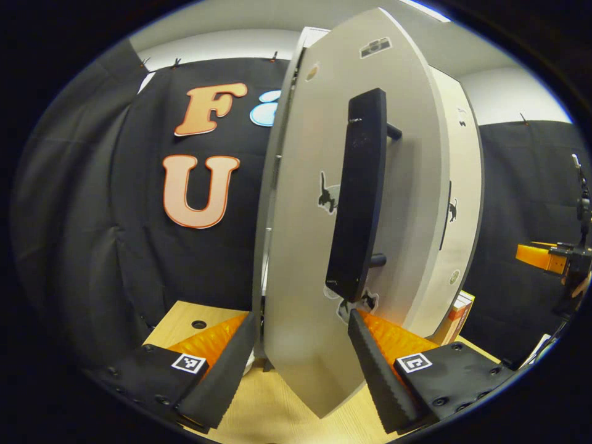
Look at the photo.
If I'm looking through this camera, how far away is the spot at (158, 115)? No need to be exact.
609 millimeters

If I'm looking through this camera, how far away is the spot at (235, 143)? No need to be exact.
690 millimeters

If I'm looking through this camera, how far away is the spot at (211, 269)? No need to be exact.
738 millimeters

If I'm looking through this camera, how far away is the spot at (411, 338)? No need to be exact.
84 millimeters

If I'm looking through this camera, how far away is the spot at (199, 304)? No need to be exact.
709 millimeters

If I'm looking through this camera, how far away is the spot at (140, 286)? No need to be exact.
648 millimeters

The spot at (176, 160) closer than 1000 millimeters to the lens? Yes or no?
yes

Distance between the spot at (235, 143) and the spot at (158, 115) please
No need to be exact.
460 millimeters

